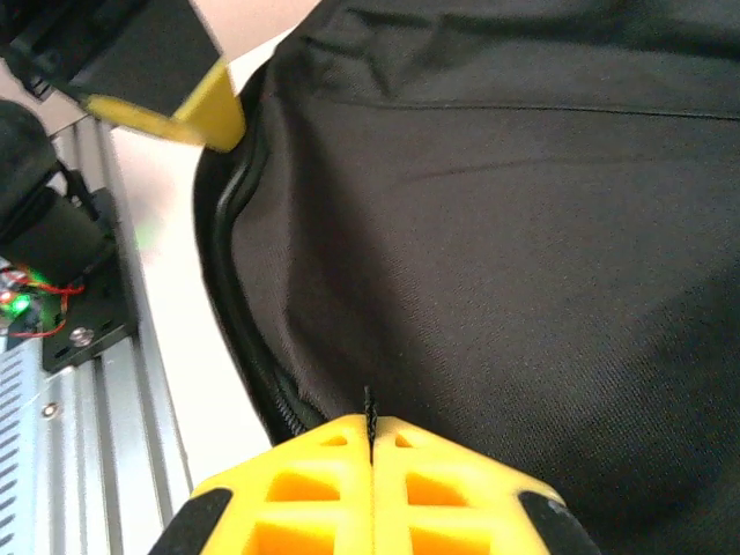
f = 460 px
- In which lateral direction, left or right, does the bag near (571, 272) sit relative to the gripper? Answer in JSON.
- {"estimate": "right"}
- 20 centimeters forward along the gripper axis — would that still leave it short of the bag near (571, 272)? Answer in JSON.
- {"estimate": false}
